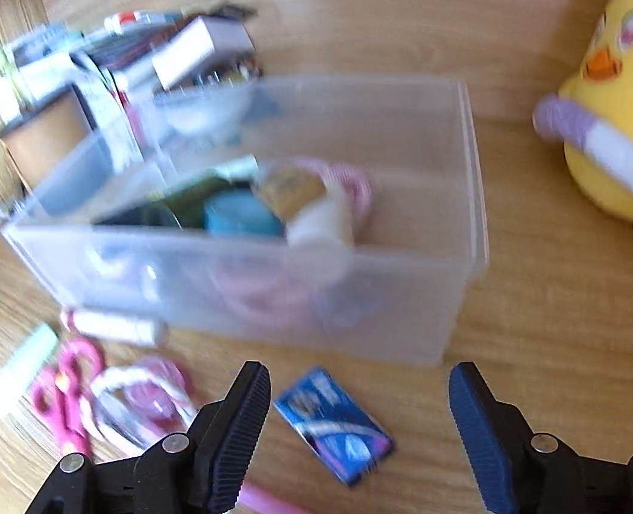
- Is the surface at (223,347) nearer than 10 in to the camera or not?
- Yes.
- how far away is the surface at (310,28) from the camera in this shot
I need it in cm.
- 31.1 cm.
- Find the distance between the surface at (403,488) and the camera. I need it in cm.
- 12.3 cm.
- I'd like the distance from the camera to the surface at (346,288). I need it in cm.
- 12.7 cm.
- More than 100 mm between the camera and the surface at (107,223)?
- Yes.
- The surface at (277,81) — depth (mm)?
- 235 mm.
